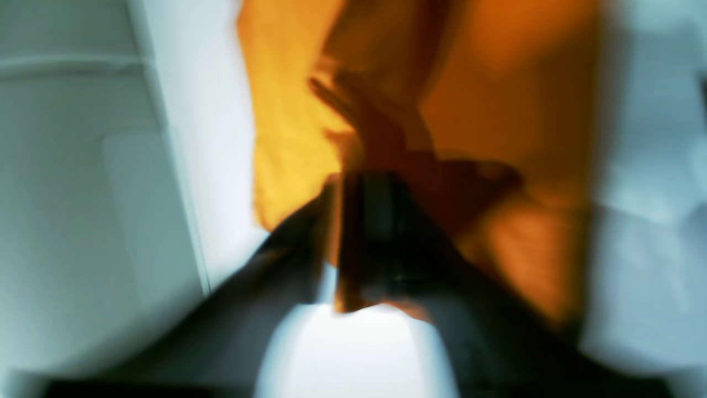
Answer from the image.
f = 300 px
- How far is the point at 674,50 from where the picture was taken?
[A] 5.1 inches
[B] 3.4 inches
- B
- How far does the camera sit from the point at 705,109?
[A] 0.7 inches
[B] 1.5 inches
[C] 3.4 inches
- C
- Roughly how far is the point at 606,35 from the point at 654,303 in the actual scene?
[A] 2.2 inches
[B] 3.8 inches
[C] 1.2 inches
- B
- Using depth, how far is the point at 381,240 from the point at 674,50?
[A] 4.1 inches
[B] 8.8 inches
- A
- Checking: how far is the point at 572,59 from my camera right now?
[A] 4.2 inches
[B] 6.6 inches
[C] 2.6 inches
- A
- What distance is the point at 606,35 from the camera at?
[A] 13.9 inches
[B] 7.3 inches
[C] 3.9 inches
- C
- What's the straight distance from the point at 705,109 over to the point at 654,214?
[A] 1.4 inches
[B] 0.8 inches
- A
